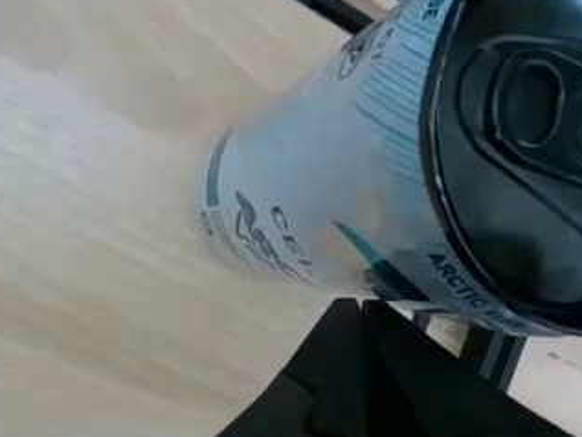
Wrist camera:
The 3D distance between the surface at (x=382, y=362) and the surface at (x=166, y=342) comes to 5.6 in.
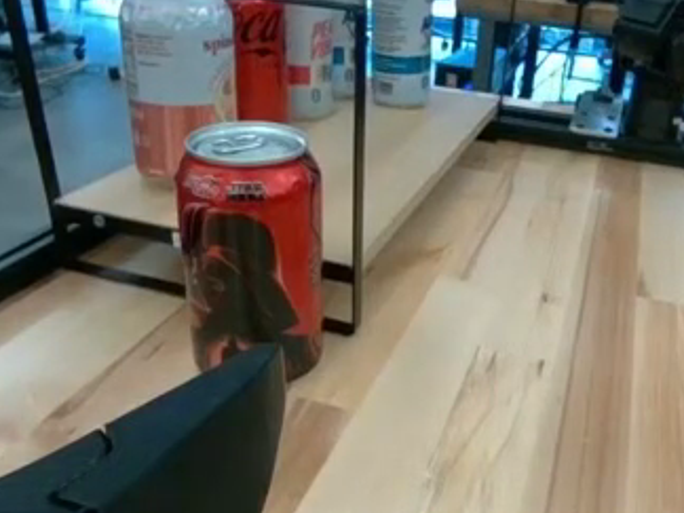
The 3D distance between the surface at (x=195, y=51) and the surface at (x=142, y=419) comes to 14.1 in.
